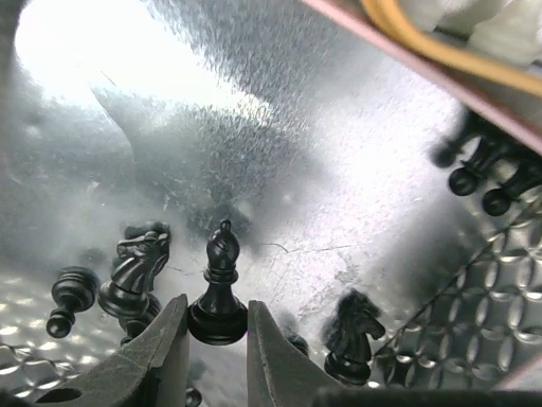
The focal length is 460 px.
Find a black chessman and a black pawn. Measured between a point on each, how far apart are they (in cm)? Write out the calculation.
Black chessman: pixel (216, 314), depth ≈ 13.3 cm
Black pawn: pixel (73, 290), depth ≈ 16.8 cm
Offset across the image ≈ 5.4 cm
Depth offset = 16.8 − 13.3 = 3.5 cm
Distance = √(offset across the image² + depth offset²) = √(5.4² + 3.5²) = 6.4 cm
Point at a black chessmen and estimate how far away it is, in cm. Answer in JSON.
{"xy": [354, 324], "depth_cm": 17.0}
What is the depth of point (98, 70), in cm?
12.8
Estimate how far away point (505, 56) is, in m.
0.103
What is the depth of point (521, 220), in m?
0.145
